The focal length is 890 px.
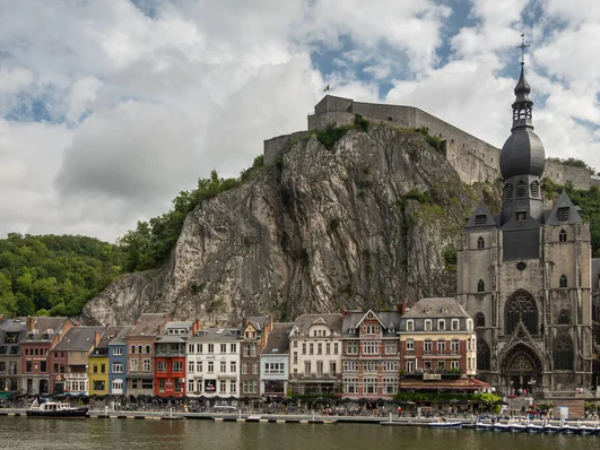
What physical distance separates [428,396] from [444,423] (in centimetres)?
796

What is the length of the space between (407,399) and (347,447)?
21.7 meters

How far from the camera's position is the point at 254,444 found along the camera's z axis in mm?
59306

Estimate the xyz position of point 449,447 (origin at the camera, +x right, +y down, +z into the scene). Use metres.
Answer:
(9.78, 14.57, 58.71)

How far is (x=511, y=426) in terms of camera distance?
227ft

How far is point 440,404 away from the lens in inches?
3081

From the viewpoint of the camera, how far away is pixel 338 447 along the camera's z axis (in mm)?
58104

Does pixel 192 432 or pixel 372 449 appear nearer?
pixel 372 449

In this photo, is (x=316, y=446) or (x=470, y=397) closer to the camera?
(x=316, y=446)

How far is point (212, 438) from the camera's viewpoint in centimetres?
6382

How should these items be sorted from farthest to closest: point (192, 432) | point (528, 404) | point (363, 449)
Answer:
point (528, 404), point (192, 432), point (363, 449)

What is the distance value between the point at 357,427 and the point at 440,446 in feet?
42.1

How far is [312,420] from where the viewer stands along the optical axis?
74.4m

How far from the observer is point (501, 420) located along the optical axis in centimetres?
7137

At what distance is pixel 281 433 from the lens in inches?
2603

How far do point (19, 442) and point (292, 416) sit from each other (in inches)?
930

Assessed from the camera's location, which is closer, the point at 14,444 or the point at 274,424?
the point at 14,444

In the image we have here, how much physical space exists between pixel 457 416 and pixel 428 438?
467 inches

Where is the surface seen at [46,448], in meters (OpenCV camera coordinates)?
(-16.62, 14.66, 58.39)

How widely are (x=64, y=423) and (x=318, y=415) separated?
71.0 feet

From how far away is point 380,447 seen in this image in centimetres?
5808

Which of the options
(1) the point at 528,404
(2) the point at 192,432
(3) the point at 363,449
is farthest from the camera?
(1) the point at 528,404

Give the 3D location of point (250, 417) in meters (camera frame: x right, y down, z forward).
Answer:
(-4.25, 16.46, 76.20)
